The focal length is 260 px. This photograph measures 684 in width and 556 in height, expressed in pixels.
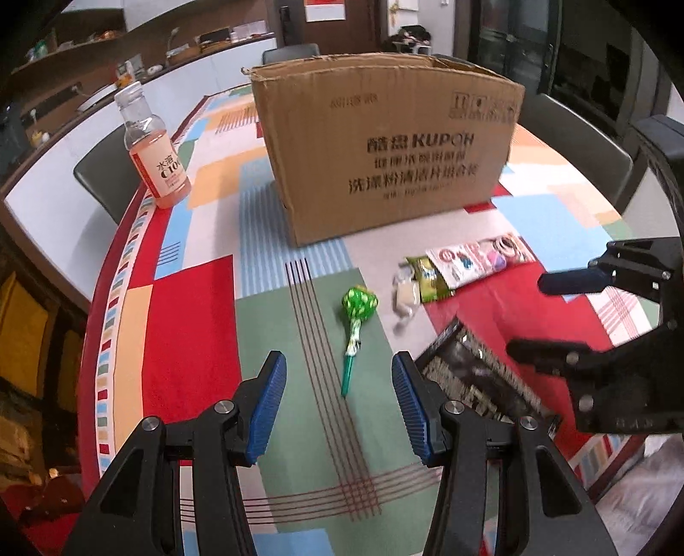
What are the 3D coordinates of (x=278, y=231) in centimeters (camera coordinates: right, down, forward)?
(-6.2, -6.1, 25.7)

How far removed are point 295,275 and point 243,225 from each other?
9.8 cm

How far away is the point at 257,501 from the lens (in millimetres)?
127

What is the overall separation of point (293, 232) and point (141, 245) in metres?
0.226

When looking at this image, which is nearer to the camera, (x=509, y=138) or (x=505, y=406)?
(x=505, y=406)

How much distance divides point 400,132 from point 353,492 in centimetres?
24.9

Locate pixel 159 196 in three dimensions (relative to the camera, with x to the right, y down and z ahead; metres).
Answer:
(-0.256, -0.134, 0.293)

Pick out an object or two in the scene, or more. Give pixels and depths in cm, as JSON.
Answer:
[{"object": "colourful-clothed tabletop", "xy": [193, 308], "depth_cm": 21.2}, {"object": "green lollipop", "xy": [357, 319], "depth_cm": 18.4}]

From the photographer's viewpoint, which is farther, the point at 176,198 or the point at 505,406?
the point at 176,198

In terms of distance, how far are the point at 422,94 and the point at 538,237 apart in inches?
8.28

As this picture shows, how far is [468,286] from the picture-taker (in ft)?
0.679

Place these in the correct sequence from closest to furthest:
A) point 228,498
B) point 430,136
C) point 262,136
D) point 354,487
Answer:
point 228,498, point 354,487, point 430,136, point 262,136

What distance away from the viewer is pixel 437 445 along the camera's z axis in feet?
0.202

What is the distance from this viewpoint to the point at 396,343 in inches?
7.29

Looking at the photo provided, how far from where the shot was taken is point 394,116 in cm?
15.4

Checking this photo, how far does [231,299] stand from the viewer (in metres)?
0.216

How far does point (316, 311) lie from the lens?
204 mm

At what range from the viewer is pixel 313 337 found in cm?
19.2
